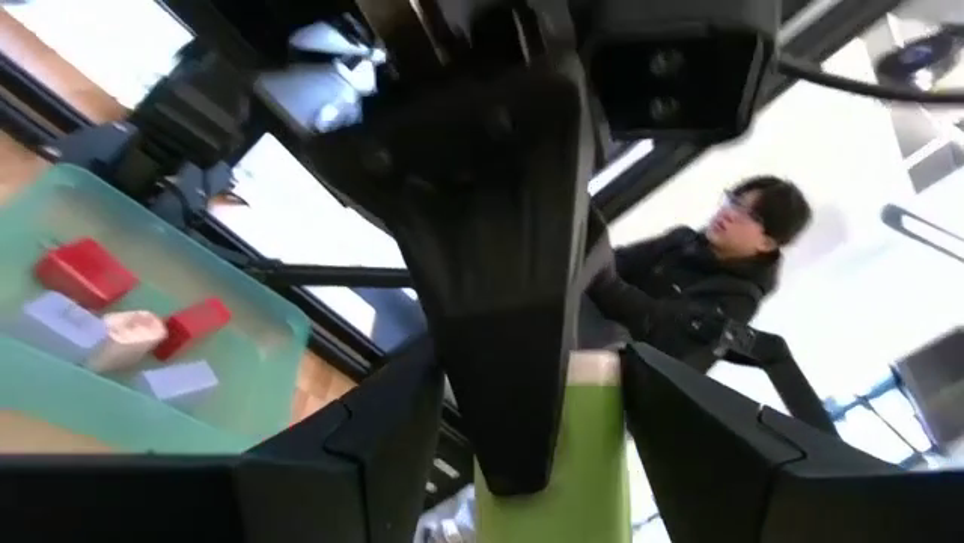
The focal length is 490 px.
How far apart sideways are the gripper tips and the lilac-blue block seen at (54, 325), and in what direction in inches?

Left 12 inches.

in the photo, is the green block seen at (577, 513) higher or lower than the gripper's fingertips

Lower.

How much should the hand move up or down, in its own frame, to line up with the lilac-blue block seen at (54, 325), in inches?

Down 3 inches.

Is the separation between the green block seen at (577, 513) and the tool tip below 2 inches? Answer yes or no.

Yes.

